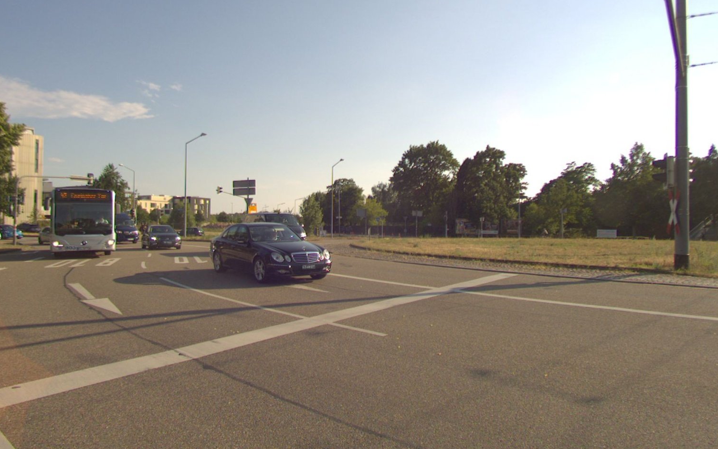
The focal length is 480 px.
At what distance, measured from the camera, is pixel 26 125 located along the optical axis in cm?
2661

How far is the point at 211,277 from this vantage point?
1236cm

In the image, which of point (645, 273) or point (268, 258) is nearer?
point (268, 258)

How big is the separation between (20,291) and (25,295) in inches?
34.7

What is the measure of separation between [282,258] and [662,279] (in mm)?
9124

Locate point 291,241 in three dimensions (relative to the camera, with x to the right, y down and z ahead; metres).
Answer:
(-1.80, 0.44, 12.53)

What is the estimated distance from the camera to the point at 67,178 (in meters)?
38.7

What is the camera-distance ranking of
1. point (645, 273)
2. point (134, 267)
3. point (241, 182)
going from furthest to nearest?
point (241, 182) > point (134, 267) > point (645, 273)

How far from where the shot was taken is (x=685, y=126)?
1380cm

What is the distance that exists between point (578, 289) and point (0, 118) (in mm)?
28171

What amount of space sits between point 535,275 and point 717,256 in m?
5.97

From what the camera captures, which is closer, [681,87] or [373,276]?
[373,276]

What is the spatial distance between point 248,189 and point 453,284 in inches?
1128

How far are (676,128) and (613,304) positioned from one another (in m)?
7.84

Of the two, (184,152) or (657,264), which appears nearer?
(657,264)

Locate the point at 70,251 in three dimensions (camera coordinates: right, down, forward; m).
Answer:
(-13.47, 1.25, 21.22)

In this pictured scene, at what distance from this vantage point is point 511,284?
37.3 feet

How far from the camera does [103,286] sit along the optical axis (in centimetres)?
1042

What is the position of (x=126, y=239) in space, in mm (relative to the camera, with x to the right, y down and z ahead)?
(-19221, 1201, 37894)

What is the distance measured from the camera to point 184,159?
46.9 metres

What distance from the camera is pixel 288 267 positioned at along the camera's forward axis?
11.5 meters

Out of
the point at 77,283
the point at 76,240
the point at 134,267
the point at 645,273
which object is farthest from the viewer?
the point at 76,240

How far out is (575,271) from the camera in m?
13.7
